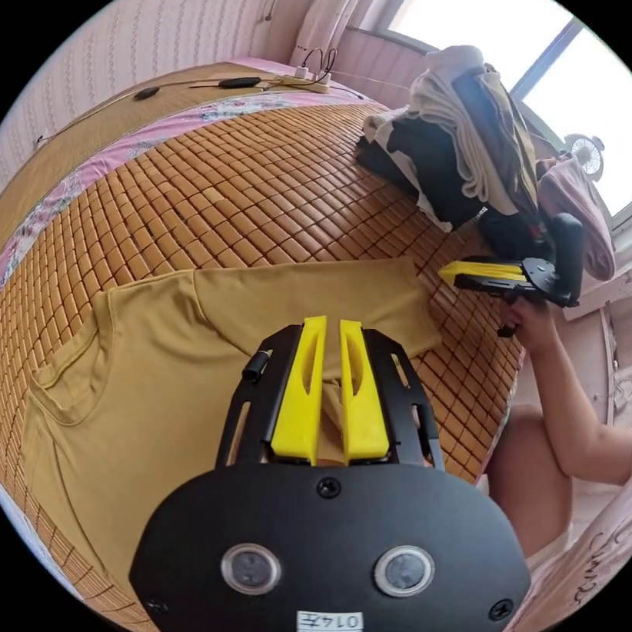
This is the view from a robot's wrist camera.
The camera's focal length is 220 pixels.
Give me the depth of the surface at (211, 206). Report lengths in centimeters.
about 28.2 cm
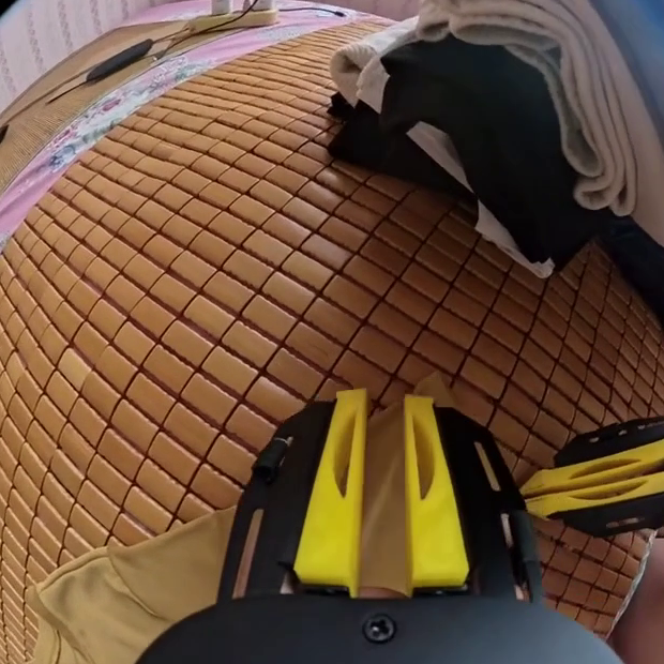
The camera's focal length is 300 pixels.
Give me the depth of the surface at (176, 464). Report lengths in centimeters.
about 18.6 cm
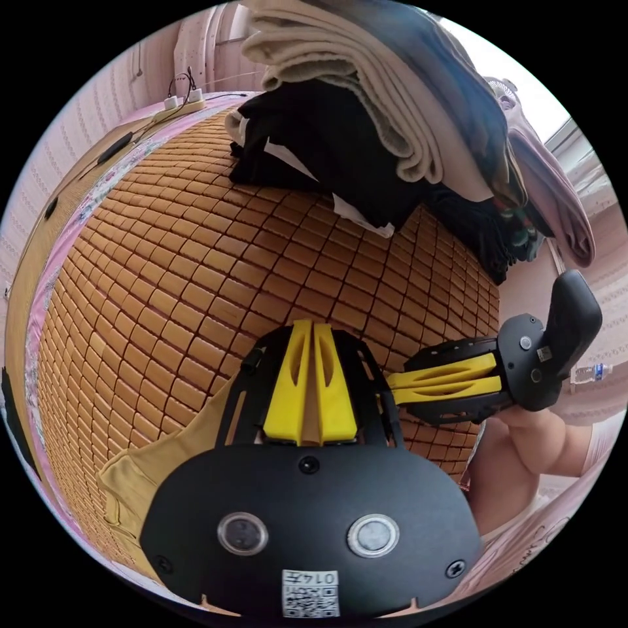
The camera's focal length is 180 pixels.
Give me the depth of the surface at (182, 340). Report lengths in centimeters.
about 16.3 cm
